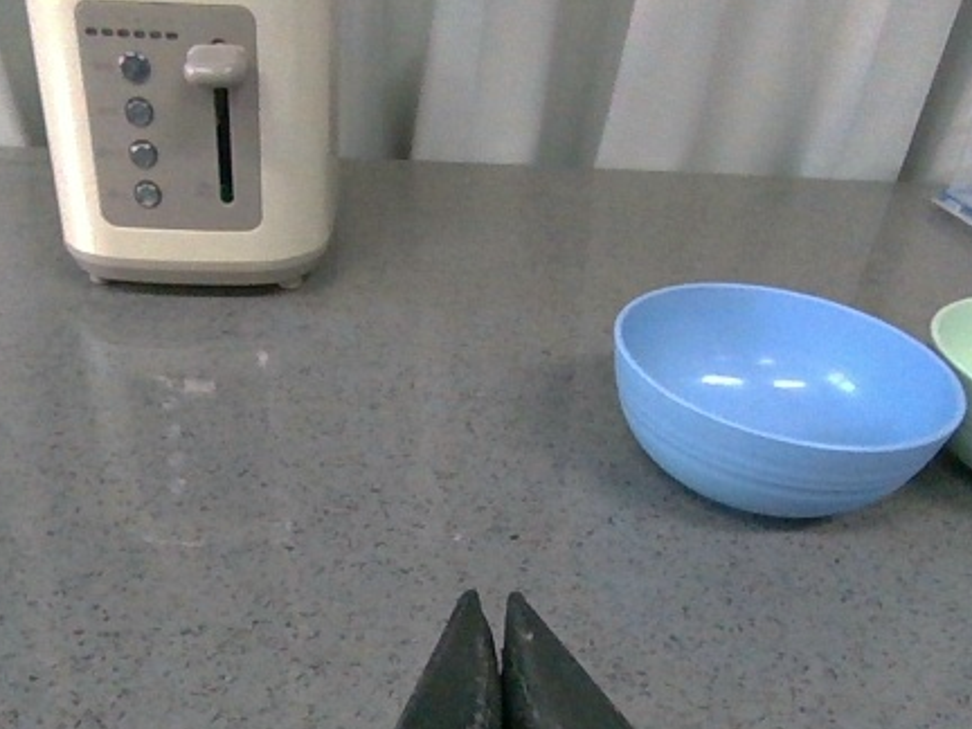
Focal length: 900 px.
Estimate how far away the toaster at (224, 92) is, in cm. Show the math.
True size ≈ 14.6 cm
Edges: (41, 92), (334, 92)
Size in the image = 334 - 41 = 293 px
Distance = focal length * true size / size in the image = 900 * 14.6 / 293 = 44.8 cm
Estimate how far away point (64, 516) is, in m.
0.345
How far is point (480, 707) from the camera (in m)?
0.079
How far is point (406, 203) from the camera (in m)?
0.674
